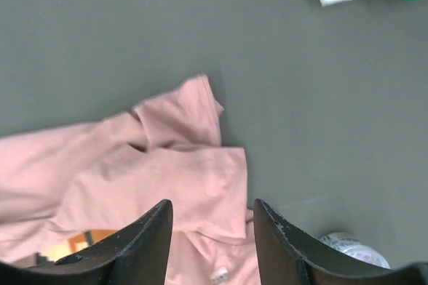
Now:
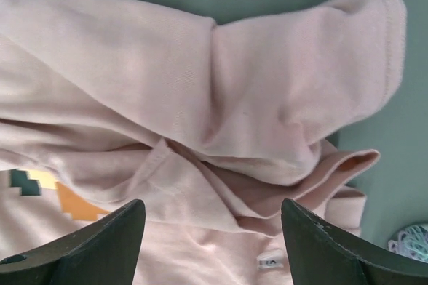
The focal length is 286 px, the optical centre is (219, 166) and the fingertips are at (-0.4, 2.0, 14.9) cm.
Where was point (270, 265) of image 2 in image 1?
[219, 280]
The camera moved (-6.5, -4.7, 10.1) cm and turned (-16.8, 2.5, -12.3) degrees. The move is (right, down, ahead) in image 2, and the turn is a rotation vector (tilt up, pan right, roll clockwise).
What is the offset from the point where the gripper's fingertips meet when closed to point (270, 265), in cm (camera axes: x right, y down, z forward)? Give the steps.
Same point in image 1: (219, 280)
Lens distortion: small
Corrected for the turn = (219, 280) rotated by (16.8, -2.5, 12.3) degrees = (193, 188)
Parallax in x = 193 - 270 = -77 px
Pixels from centre = 193 - 219 = -26 px
Depth = (focal length · move right - pixels from centre · move ahead) / parallax = (286 · (-6.5) - (-26) · 10.1) / (-77) = (-1859 - (-262.6)) / (-77) = -1596.4 / (-77) = 20.7 cm
Right of the camera = (x - centre x) · depth / focal length = (270 - 219) · 20.7 / 286 = 3.7 cm
Down from the camera = (y - centre y) · depth / focal length = (265 - 166) · 20.7 / 286 = 7.2 cm
Offset = (right, down, depth) - fingertips = (3.7, 7.2, 20.7) - (-0.4, 2.0, 14.9) = (4.1, 5.2, 5.8) cm
Is that point where the fingertips would close? no
